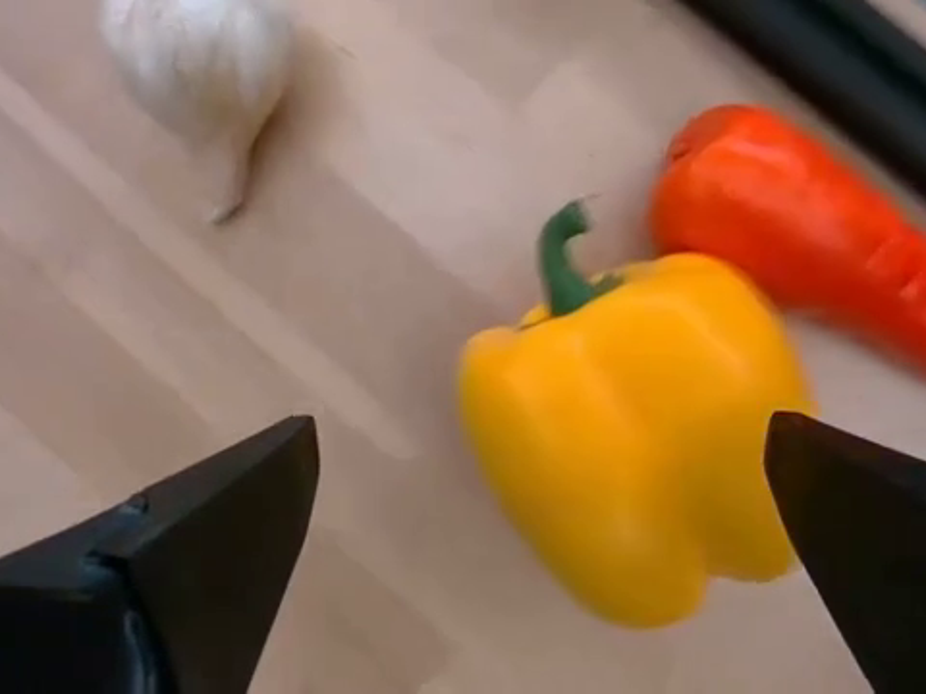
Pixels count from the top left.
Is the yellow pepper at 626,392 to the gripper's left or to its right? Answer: Right.
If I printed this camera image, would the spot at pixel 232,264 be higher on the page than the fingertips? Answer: Yes.
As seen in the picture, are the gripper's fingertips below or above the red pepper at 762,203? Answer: Below.
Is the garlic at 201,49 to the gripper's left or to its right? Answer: Left.
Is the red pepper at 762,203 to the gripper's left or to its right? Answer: Right.
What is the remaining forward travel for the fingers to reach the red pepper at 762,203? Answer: 1.9in.
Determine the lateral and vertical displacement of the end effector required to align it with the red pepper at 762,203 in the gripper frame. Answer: Right 2.1in, then up 1.5in.
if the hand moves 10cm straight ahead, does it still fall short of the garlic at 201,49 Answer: No.
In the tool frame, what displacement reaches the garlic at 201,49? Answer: Left 3.1in, then up 2.8in, then forward 3.0in.
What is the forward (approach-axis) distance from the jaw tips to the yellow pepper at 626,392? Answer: 0.6in.
